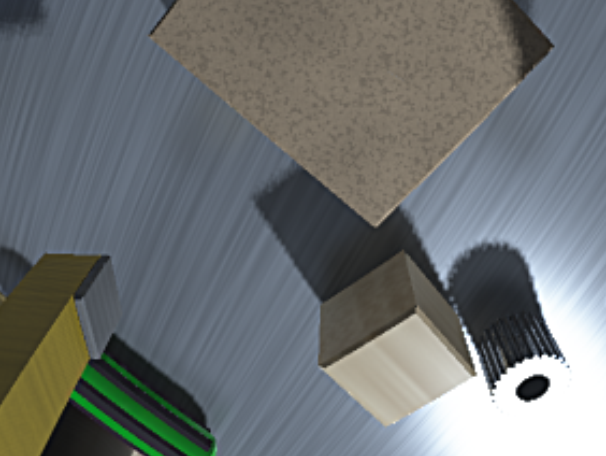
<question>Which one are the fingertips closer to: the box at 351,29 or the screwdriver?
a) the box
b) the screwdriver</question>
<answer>a</answer>
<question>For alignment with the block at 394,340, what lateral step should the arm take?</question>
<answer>Right 0.007 meters.</answer>
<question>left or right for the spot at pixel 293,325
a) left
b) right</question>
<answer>a</answer>
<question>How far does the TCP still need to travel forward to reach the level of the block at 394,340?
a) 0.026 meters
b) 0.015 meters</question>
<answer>b</answer>
